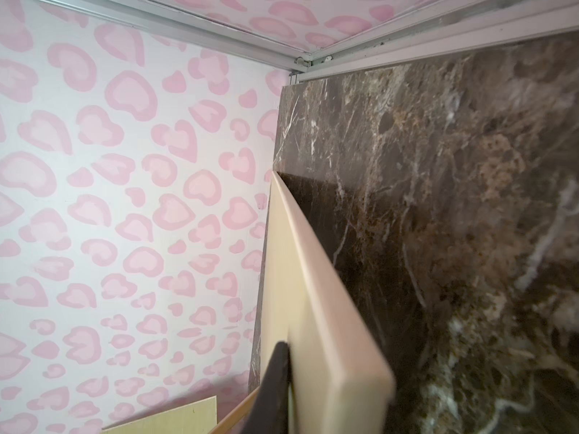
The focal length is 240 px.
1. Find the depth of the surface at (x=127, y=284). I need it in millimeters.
about 544 mm
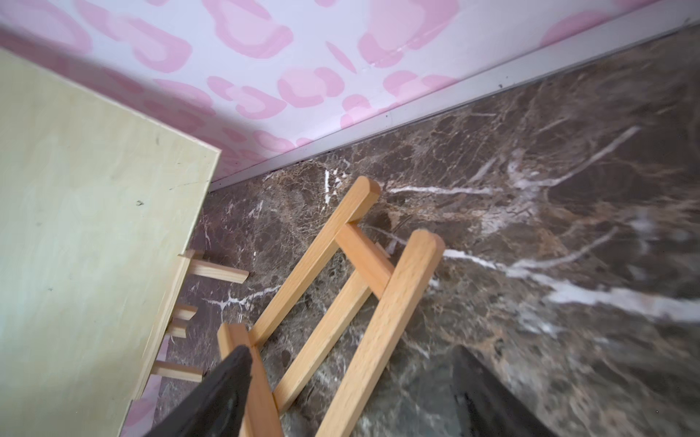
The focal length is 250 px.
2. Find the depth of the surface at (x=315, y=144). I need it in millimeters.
about 317 mm
